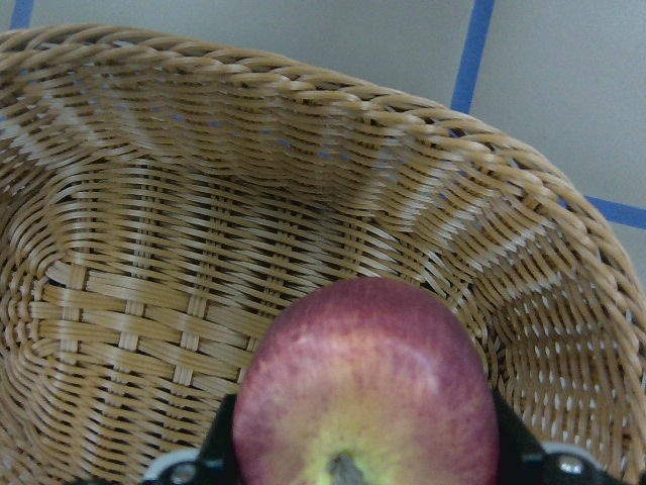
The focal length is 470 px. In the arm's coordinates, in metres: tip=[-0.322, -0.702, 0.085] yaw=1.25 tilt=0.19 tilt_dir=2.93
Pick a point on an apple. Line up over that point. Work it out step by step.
Apple: pixel (366, 391)
Where the gripper would land: (359, 411)
Offset right in the image ≈ 0.001 m
Offset up in the image ≈ 0.015 m
Image right, in the arm's axes = (cos(yaw), sin(yaw)) = (cos(1.25), sin(1.25)) = (0.315, 0.949)
Image up, in the arm's axes = (-sin(yaw), cos(yaw)) = (-0.949, 0.315)
Move = offset right × image right + offset up × image up = 0.001 × (0.315, 0.949) + 0.015 × (-0.949, 0.315) = (-0.014, 0.006) m
Target = tip + move = (-0.322, -0.702) + (-0.014, 0.006) = (-0.336, -0.696) m
Distance to move = √((-0.014)² + 0.006²) = 0.015 m
Already lined up (within 0.02 m)? 0.015 < 0.02, so yes
